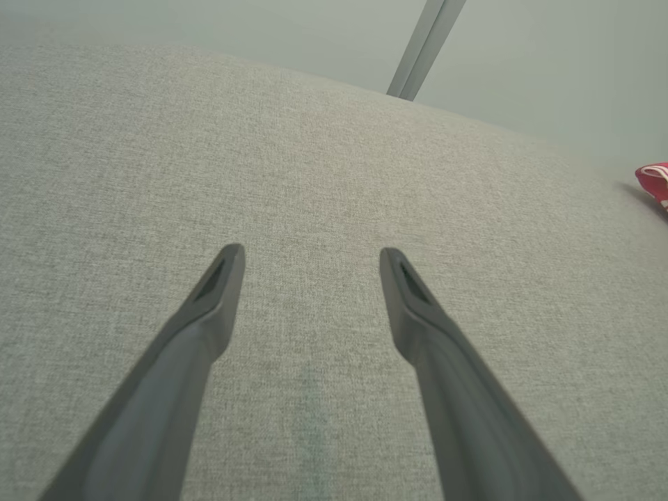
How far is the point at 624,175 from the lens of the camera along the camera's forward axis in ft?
1.425

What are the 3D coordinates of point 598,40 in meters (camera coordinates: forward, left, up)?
(0.678, -0.520, 0.412)

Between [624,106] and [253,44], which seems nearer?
[253,44]

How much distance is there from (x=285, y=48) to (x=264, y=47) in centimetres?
3.7

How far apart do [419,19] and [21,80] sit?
0.631m

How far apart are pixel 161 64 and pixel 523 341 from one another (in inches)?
13.05

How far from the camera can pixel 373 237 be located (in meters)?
0.212

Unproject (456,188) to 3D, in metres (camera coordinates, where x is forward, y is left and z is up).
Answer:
(0.278, -0.096, 0.049)

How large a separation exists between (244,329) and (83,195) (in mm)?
110

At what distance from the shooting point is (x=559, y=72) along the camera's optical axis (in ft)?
2.358

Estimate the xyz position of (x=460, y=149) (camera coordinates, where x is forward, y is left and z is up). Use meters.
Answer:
(0.326, -0.117, 0.094)

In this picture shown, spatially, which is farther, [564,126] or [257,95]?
[564,126]

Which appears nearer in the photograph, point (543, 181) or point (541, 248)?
point (541, 248)

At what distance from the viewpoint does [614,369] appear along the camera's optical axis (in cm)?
21.3

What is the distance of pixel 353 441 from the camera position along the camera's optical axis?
0.463ft

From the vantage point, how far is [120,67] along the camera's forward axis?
0.245 metres

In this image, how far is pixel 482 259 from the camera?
0.761 feet

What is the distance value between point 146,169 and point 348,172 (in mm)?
133

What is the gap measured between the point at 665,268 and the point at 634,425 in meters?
0.189

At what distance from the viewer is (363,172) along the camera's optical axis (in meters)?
0.251

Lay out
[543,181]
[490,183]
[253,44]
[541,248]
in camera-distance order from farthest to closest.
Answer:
[253,44], [543,181], [490,183], [541,248]

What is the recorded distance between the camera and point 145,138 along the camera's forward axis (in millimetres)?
201

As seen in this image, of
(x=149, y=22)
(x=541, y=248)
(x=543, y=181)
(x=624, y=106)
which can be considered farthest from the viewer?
(x=624, y=106)
